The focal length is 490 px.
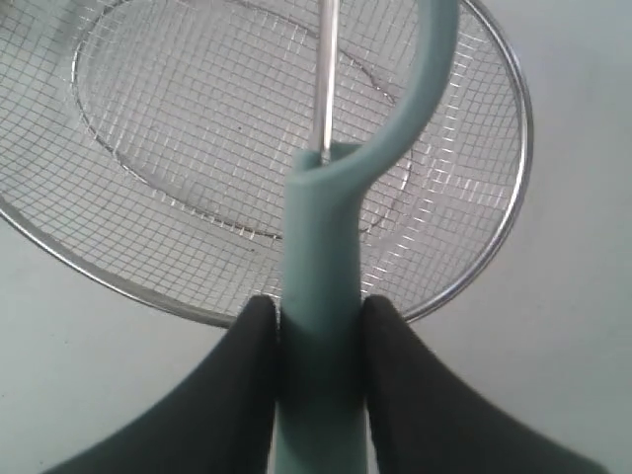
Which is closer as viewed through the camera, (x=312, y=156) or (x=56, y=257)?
(x=312, y=156)

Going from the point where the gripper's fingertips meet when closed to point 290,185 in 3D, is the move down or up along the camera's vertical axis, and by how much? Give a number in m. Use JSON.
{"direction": "up", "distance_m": 0.039}

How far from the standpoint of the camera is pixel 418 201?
0.298 metres

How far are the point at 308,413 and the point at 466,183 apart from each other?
225 millimetres

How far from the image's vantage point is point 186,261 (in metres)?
0.296

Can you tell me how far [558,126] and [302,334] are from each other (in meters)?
0.260

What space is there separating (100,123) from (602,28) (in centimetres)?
31.0

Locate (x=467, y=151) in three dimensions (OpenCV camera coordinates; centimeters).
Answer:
(9.4, -4.0, 29.9)

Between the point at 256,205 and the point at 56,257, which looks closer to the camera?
the point at 56,257

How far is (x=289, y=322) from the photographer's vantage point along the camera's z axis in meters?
0.107

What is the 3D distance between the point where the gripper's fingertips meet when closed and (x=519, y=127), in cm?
17.3

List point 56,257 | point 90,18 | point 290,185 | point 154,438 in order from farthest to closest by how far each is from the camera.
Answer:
1. point 90,18
2. point 56,257
3. point 290,185
4. point 154,438

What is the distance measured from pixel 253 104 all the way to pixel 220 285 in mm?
112

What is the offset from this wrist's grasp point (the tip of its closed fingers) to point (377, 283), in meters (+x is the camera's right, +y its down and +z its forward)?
(0.039, 0.010, 0.179)

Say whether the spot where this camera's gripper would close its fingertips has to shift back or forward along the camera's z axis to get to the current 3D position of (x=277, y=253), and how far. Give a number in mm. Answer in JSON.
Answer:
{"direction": "forward", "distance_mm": 176}

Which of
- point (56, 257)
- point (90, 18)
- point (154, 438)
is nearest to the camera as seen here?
point (154, 438)

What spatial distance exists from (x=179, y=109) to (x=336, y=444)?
0.236m

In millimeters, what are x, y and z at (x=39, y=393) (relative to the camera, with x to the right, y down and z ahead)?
(-166, 107, 297)

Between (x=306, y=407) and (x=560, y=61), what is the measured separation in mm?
281

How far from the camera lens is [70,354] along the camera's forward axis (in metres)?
0.296

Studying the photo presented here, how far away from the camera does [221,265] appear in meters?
0.296

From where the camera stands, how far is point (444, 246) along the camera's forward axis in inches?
11.82

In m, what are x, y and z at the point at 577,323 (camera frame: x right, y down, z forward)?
(0.161, 0.066, 0.302)

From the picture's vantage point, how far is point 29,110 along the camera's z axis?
11.45 inches

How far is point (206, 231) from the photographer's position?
11.62 inches

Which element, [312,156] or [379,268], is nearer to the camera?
[312,156]

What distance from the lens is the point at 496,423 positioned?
0.064 metres
